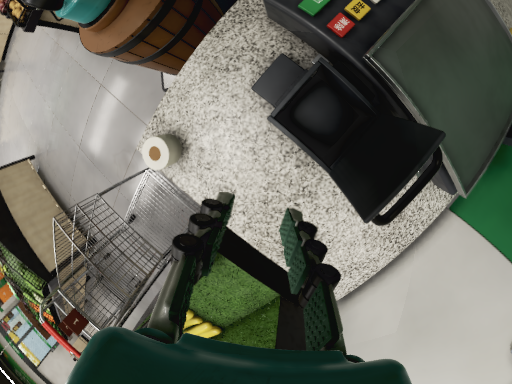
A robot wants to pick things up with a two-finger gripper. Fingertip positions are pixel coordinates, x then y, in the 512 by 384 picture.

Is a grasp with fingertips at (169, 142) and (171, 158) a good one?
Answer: No

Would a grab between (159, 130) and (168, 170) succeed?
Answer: Yes

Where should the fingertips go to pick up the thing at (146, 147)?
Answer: [[158, 130], [170, 171]]

